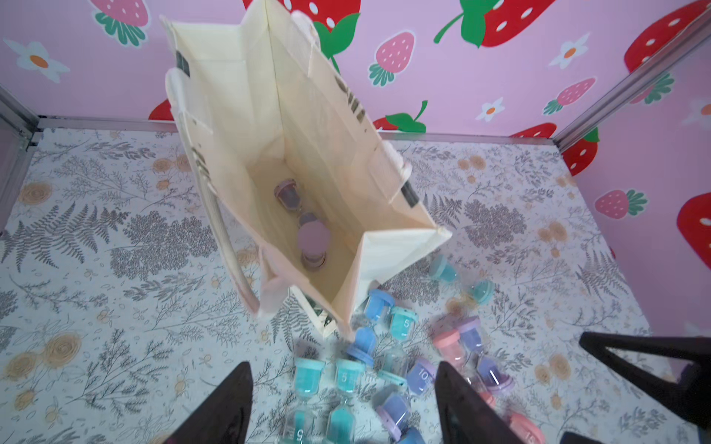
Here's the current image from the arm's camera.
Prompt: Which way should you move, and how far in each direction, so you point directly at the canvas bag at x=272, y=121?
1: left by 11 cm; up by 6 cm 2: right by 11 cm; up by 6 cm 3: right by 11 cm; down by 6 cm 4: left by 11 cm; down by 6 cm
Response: 1

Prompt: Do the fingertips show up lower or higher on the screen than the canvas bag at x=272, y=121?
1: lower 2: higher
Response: 1

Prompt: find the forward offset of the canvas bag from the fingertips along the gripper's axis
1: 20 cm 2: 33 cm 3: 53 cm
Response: 2

